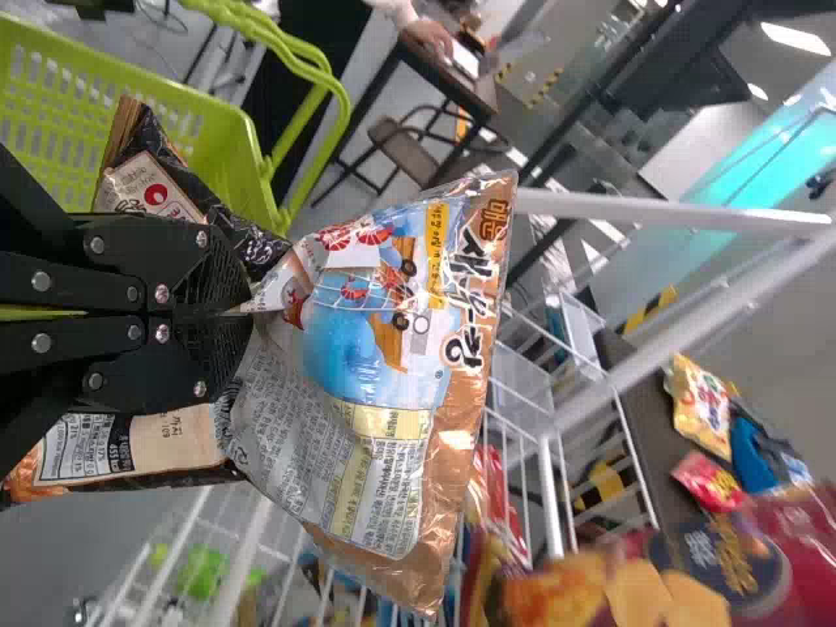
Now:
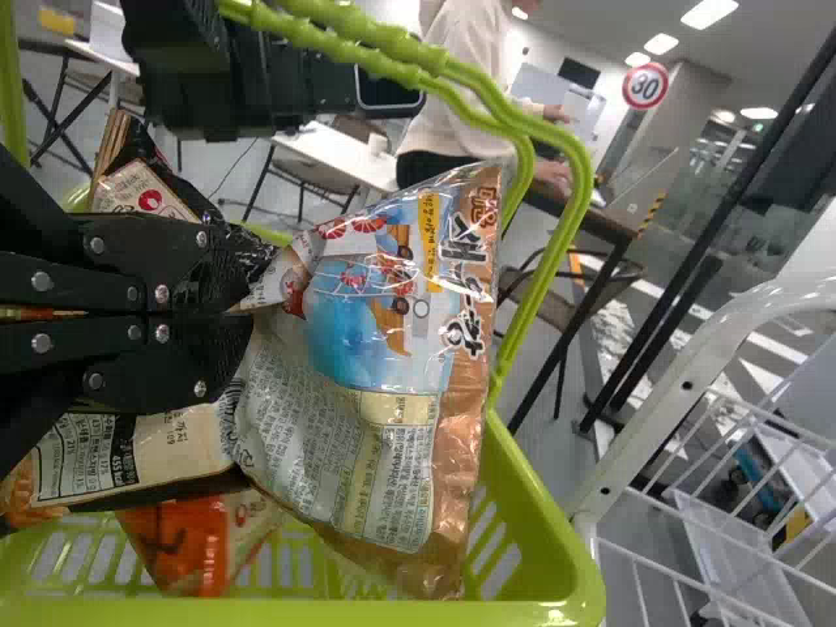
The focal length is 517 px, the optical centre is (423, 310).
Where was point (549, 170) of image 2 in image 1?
[434, 28]
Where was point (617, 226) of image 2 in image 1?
[480, 102]
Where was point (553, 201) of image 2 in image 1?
[427, 64]
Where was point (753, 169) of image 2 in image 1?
[618, 70]
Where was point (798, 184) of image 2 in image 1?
[647, 95]
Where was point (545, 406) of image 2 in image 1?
hidden
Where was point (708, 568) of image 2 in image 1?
[499, 395]
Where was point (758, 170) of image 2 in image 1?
[622, 73]
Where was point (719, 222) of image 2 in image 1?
[579, 114]
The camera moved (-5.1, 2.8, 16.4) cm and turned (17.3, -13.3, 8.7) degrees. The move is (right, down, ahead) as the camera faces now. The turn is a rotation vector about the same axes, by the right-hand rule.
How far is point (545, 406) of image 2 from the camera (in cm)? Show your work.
Match in image 1: hidden, so can't triangulate
Estimated depth ~ 230.7 cm
